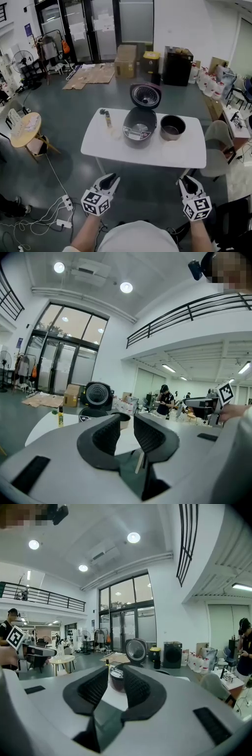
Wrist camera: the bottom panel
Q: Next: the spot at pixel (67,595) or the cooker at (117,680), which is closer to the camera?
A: The cooker at (117,680)
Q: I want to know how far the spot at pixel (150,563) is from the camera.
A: 313 cm
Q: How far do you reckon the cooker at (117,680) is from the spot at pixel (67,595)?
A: 533 cm
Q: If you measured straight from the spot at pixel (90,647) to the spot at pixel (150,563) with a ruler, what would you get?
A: 607 cm
